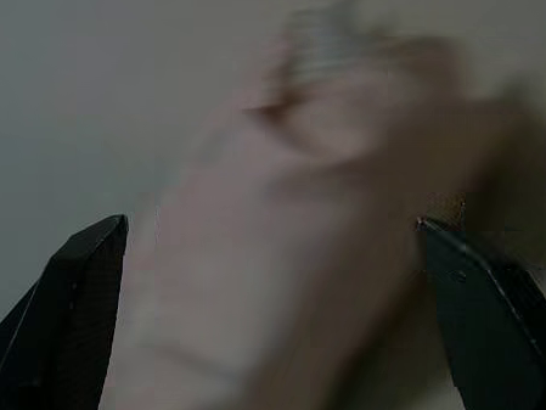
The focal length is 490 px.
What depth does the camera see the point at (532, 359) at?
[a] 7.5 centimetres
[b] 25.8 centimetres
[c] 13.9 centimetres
a
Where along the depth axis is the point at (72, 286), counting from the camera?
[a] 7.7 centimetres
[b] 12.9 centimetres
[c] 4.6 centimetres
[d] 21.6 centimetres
a
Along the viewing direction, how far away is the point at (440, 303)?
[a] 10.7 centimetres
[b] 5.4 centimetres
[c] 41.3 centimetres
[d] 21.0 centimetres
a
